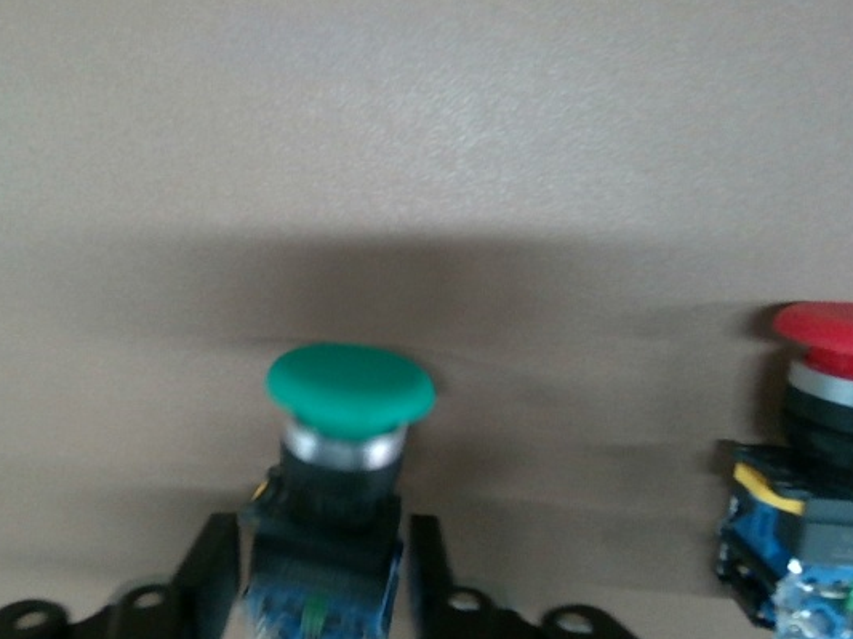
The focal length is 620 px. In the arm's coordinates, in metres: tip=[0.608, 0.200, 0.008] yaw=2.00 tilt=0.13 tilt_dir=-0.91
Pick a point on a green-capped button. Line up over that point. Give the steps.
Green-capped button: at (348, 385)
Spot straight below the gripper: (326, 551)
Error right in the picture ≈ 0.008 m
Error up in the picture ≈ 0.049 m
Picture right, in the arm's axes = (cos(yaw), sin(yaw)) = (cos(2.00), sin(2.00)) = (-0.416, 0.909)
Picture up, in the arm's axes = (-sin(yaw), cos(yaw)) = (-0.909, -0.416)
Move = error right * picture right + error up * picture up = 0.008 * (-0.416, 0.909) + 0.049 * (-0.909, -0.416) = (-0.048, -0.013) m
Target = tip + move = (0.608, 0.200) + (-0.048, -0.013) = (0.560, 0.187) m
Distance to move = sqrt((-0.048)^2 + (-0.013)^2) = 0.050 m
Lined up before moving (within 0.02 m)? 0.050 >= 0.02, so no
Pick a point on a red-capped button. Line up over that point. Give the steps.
Red-capped button: at (828, 468)
Spot straight below the gripper: (326, 551)
Error right in the picture ≈ 0.117 m
Error up in the picture ≈ 0.030 m
Picture right, in the arm's axes = (cos(yaw), sin(yaw)) = (cos(2.00), sin(2.00)) = (-0.416, 0.909)
Picture up, in the arm's axes = (-sin(yaw), cos(yaw)) = (-0.909, -0.416)
Move = error right * picture right + error up * picture up = 0.117 * (-0.416, 0.909) + 0.030 * (-0.909, -0.416) = (-0.076, 0.094) m
Target = tip + move = (0.608, 0.200) + (-0.076, 0.094) = (0.532, 0.294) m
Distance to move = sqrt((-0.076)^2 + 0.094^2) = 0.121 m
Lined up before moving (within 0.02 m)? 0.121 >= 0.02, so no
